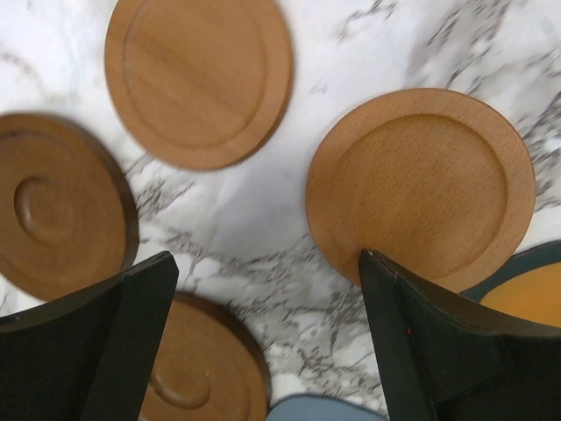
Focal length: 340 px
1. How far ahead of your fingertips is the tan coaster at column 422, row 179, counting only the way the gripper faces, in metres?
0.019 metres
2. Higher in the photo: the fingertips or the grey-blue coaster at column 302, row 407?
The fingertips
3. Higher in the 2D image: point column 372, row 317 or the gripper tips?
The gripper tips
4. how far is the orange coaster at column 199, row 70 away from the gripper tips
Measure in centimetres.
8.7 centimetres
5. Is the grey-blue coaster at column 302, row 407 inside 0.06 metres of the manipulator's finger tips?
No
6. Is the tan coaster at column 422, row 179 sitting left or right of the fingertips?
Right
